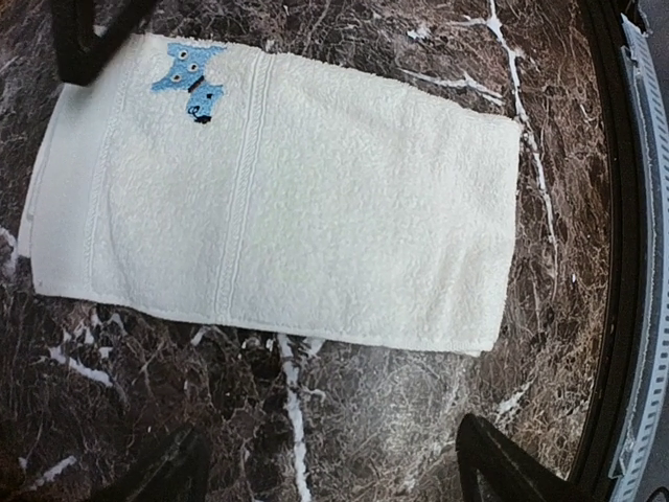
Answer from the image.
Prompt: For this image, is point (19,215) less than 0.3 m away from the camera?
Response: yes

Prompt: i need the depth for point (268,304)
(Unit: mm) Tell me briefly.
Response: The depth of point (268,304) is 159 mm.

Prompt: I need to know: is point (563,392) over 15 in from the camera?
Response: no

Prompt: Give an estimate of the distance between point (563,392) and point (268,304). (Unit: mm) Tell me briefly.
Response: The distance separating point (563,392) and point (268,304) is roughly 197 mm.

